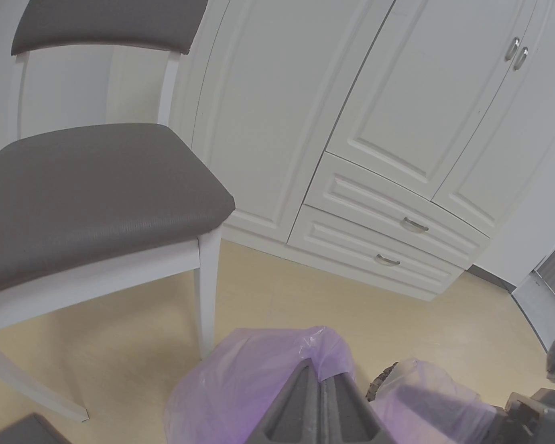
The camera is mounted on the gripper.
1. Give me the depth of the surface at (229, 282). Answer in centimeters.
66.8
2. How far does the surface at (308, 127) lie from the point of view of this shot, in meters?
0.572
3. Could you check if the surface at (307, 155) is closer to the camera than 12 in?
no
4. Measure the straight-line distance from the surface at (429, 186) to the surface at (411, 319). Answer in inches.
22.0
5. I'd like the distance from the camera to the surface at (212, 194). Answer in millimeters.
222
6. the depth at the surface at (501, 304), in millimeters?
1015
